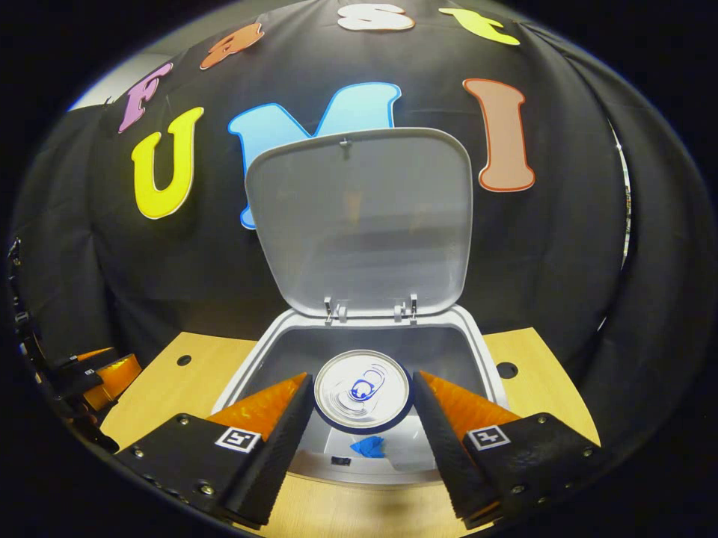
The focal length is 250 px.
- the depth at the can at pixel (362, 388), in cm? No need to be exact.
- 11 cm
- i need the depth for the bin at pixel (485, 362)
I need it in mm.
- 148 mm
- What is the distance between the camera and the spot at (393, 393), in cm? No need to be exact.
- 11 cm
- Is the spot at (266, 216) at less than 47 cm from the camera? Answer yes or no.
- yes
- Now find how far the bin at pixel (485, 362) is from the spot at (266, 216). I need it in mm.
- 230 mm
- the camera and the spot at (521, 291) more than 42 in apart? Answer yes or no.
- no
